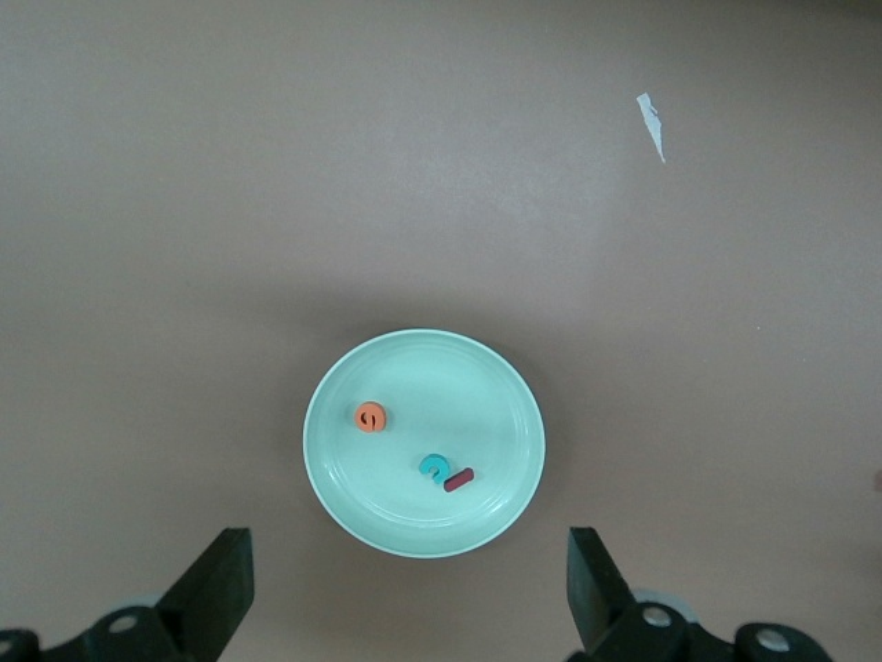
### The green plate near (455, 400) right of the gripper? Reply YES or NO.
YES

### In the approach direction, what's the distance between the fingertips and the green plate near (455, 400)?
~28.4 cm

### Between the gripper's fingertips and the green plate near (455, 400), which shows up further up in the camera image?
the green plate near (455, 400)

